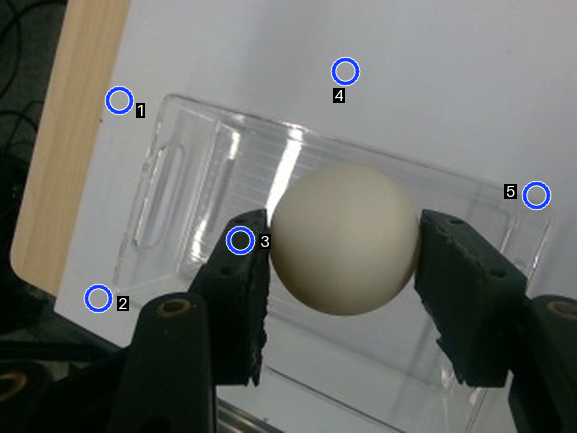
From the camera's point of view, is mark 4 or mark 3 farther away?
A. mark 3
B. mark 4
B. mark 4
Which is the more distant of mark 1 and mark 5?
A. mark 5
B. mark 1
B. mark 1
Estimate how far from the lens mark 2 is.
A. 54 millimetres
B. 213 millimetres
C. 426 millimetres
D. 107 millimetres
C. 426 millimetres
